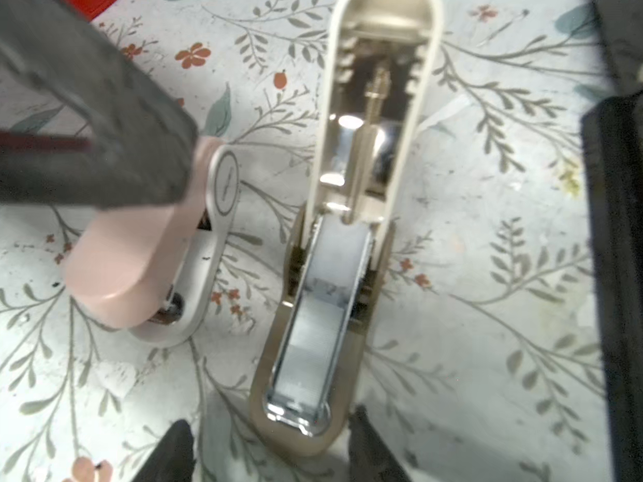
Compared with the jaws, the small pink-topped stapler is off to the left.
The gripper-frame vertical offset from the gripper line to the small pink-topped stapler comes out to 4.5 cm up.
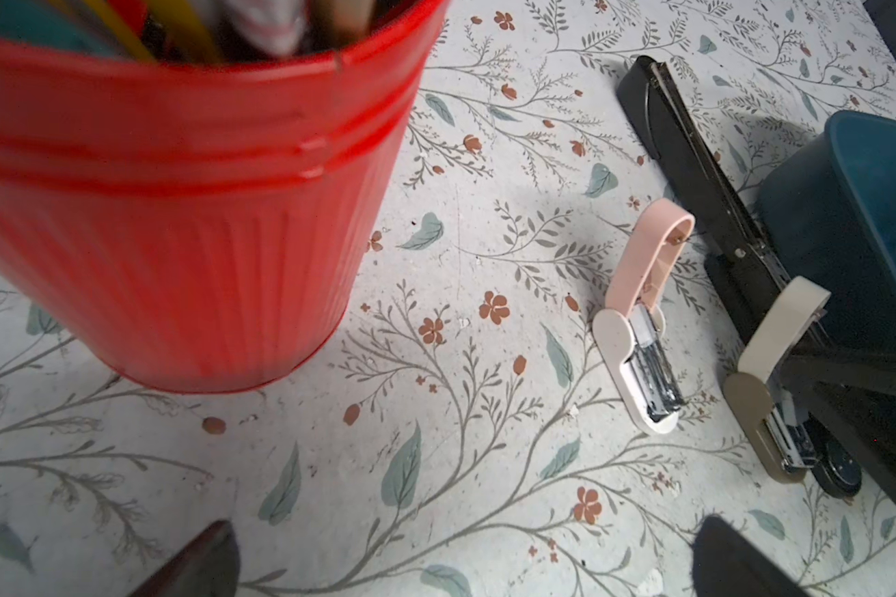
Compared with the jaws, the red bucket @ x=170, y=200 is off to the left.
The gripper-frame vertical offset from the gripper line to the red bucket comes out to 6.9 cm up.
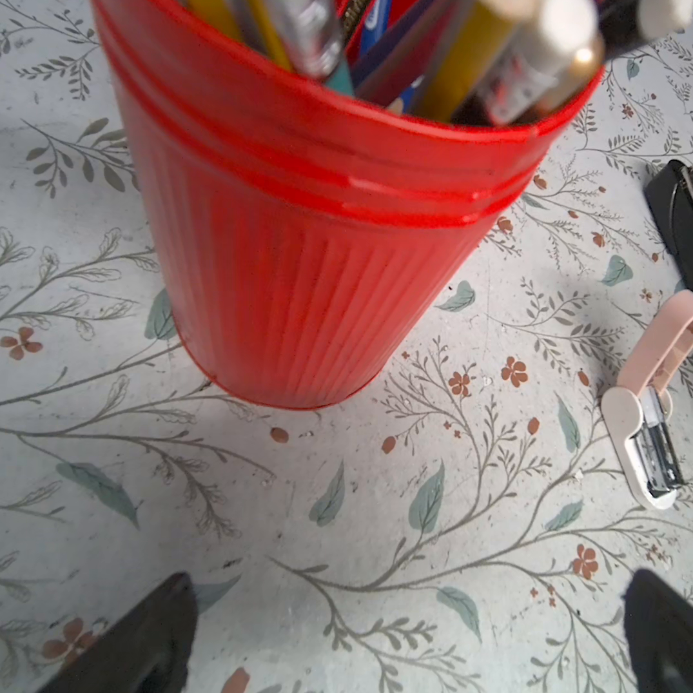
Compared with the jaws, the red pencil cup is off to the left.
The gripper-frame vertical offset from the gripper line to the red pencil cup comes out to 7.5 cm up.
